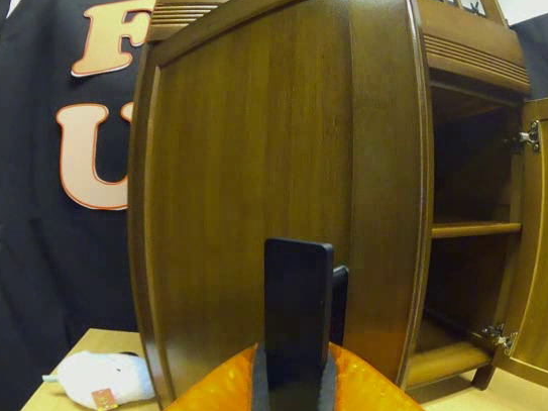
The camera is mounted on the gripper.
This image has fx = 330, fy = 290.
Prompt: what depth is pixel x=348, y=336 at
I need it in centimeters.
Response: 14.4 cm

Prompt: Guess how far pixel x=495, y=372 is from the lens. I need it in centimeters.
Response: 45.8 cm

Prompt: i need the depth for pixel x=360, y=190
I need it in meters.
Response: 0.144 m

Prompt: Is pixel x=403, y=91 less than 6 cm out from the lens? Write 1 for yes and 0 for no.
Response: 0

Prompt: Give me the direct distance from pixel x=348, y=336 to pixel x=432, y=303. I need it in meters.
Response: 0.613 m

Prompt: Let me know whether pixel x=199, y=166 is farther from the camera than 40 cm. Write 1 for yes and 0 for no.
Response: 0

